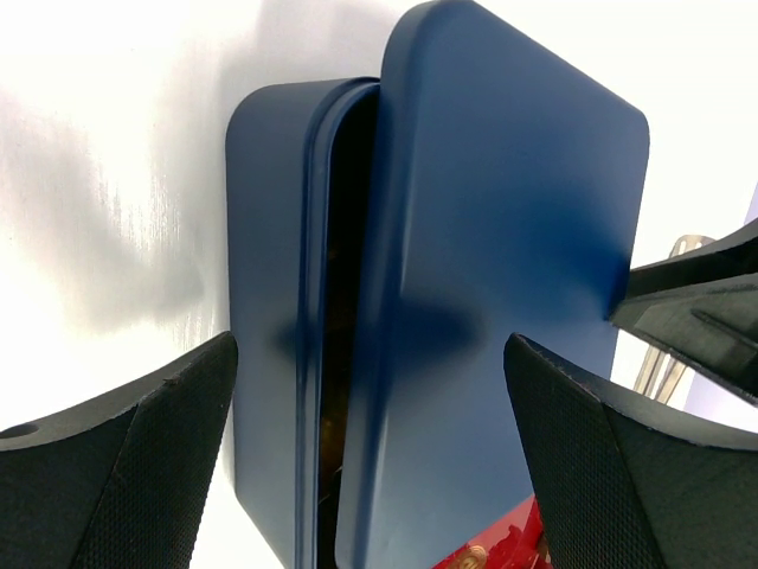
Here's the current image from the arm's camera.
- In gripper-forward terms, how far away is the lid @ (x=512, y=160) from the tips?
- 0.039 m
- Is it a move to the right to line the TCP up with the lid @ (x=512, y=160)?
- yep
